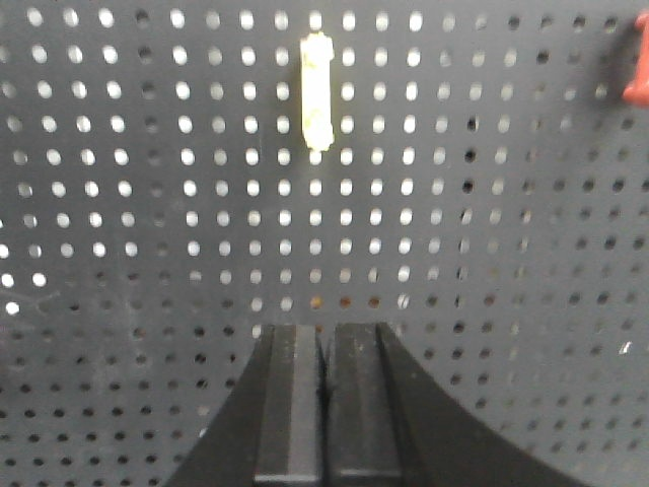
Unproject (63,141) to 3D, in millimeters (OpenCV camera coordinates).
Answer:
(-127, -42, 248)

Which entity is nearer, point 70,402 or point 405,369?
point 405,369

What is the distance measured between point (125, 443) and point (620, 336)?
0.293 meters

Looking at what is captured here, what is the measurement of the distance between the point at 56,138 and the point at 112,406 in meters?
0.151

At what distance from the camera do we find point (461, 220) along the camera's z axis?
268 mm

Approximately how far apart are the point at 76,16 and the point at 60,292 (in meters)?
0.139

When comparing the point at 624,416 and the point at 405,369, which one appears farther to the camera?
the point at 624,416

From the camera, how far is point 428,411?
77 millimetres

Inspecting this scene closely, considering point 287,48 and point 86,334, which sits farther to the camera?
point 86,334

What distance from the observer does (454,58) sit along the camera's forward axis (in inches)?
9.70

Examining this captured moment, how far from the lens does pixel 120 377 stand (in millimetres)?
284

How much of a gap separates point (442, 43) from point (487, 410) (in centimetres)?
20.9

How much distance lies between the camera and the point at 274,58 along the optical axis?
0.243 meters

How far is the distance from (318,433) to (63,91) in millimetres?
227

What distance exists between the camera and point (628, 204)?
271 millimetres

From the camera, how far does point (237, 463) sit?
0.068 meters

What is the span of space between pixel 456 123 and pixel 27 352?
259 mm

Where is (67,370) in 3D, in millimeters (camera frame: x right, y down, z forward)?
(-142, 79, 281)

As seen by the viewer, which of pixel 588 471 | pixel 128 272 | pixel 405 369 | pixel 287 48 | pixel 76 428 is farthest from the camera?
pixel 588 471

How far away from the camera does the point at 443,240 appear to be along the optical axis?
10.64 inches

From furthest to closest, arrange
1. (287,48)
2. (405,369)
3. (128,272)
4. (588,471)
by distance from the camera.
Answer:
(588,471)
(128,272)
(287,48)
(405,369)

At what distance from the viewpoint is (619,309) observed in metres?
0.288

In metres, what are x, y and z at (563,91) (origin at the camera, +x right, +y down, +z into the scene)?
(0.120, -0.069, 0.255)
